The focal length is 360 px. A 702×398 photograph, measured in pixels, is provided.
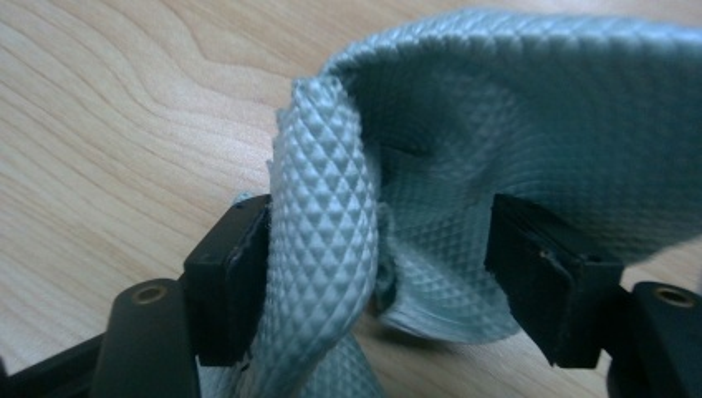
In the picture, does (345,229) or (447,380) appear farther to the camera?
(447,380)

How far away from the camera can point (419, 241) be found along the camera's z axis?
0.321ft

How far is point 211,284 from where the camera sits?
0.063m

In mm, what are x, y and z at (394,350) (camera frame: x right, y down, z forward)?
(14, 47, 110)

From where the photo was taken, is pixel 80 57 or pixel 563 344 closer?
pixel 563 344

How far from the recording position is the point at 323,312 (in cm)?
6.1

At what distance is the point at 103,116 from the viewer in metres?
0.127

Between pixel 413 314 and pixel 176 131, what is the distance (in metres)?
0.100

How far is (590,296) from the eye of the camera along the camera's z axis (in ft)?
0.203

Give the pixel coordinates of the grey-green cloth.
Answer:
[515,125]

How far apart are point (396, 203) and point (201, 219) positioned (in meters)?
0.065

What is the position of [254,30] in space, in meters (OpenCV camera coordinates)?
(-0.038, -0.066, 0.141)

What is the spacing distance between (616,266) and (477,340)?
4.1 centimetres

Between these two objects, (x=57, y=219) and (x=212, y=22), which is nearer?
(x=57, y=219)

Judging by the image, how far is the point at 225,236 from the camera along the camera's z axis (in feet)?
0.234

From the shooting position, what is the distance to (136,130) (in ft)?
0.415

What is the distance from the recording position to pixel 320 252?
0.062m

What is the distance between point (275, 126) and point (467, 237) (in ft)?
0.248
